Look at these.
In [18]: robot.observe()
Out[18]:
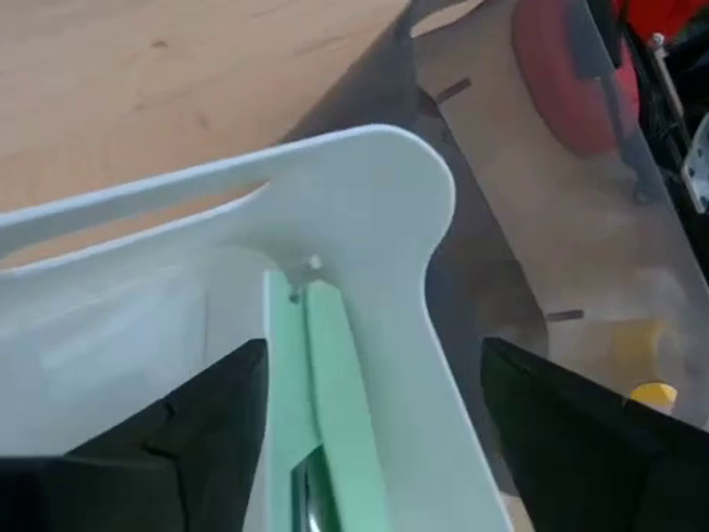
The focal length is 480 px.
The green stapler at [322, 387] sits 0.114 m from the camera.
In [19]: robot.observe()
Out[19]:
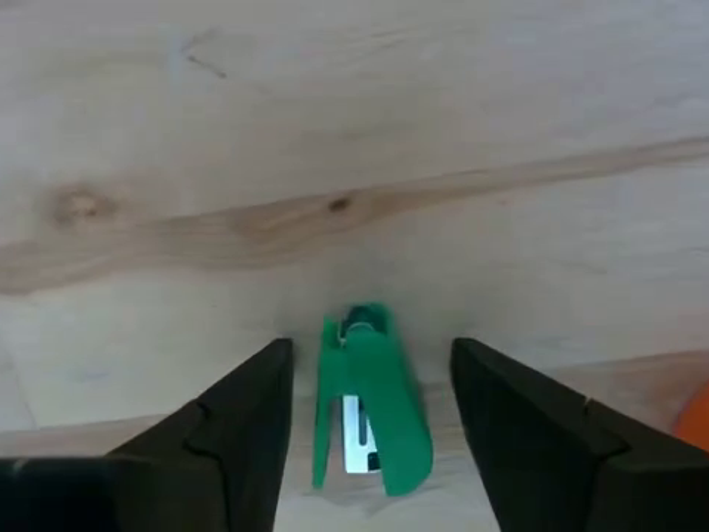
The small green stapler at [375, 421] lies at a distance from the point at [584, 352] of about 0.053 m.
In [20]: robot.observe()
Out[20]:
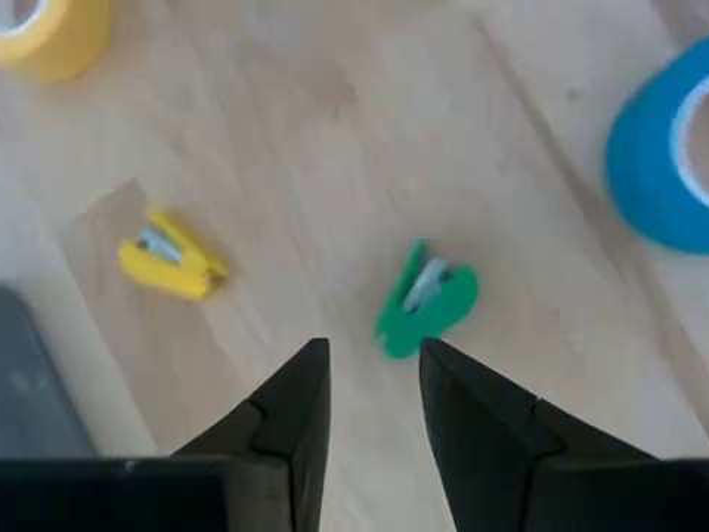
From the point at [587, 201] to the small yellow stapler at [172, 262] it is 0.142 m.
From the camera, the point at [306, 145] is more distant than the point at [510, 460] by 0.108 m.
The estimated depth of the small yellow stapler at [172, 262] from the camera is 0.170 m.
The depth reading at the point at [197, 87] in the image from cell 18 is 0.154 m.
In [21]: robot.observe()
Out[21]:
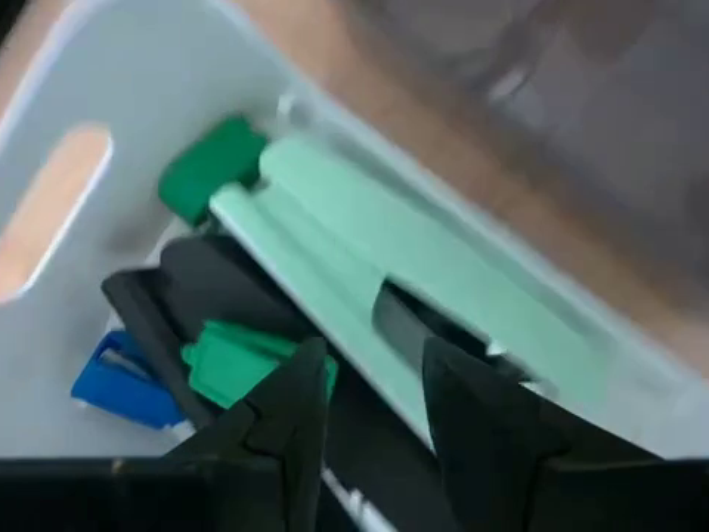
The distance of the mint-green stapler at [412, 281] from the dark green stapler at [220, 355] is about 0.055 m.
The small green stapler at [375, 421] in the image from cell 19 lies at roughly 0.099 m from the camera.
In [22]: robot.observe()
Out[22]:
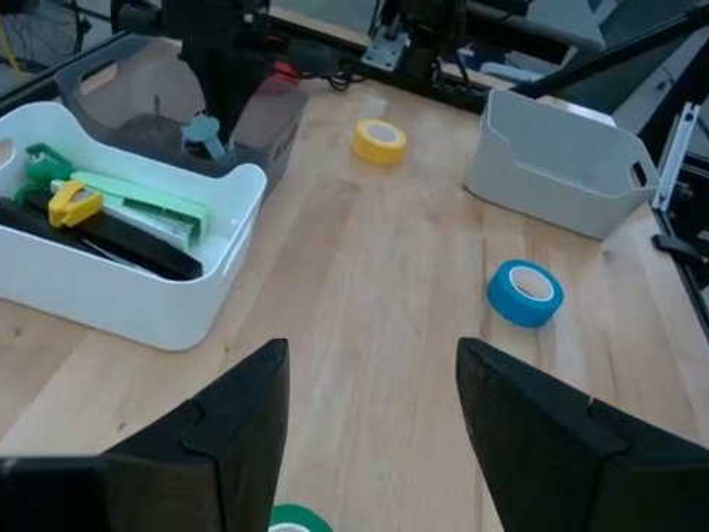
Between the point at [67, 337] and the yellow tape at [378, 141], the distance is 0.382 m.
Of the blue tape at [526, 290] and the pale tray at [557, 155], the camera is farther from the pale tray.
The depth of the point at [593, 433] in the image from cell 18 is 0.069 m.
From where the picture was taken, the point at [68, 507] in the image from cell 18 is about 0.037 m away.
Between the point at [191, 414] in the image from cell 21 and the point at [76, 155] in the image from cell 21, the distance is 0.114 m.
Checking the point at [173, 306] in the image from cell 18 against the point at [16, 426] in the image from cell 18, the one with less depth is the point at [16, 426] in the image from cell 18.
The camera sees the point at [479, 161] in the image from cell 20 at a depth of 0.161 m.
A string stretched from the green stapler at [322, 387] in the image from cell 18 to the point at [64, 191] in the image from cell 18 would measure 0.086 m.
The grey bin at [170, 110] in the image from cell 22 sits 0.517 m from the camera.
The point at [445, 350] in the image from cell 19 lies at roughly 0.114 m from the camera.
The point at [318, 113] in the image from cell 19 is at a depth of 0.098 m.
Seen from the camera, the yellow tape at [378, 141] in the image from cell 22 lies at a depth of 0.556 m.
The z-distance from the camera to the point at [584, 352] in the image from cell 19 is 0.114 m.
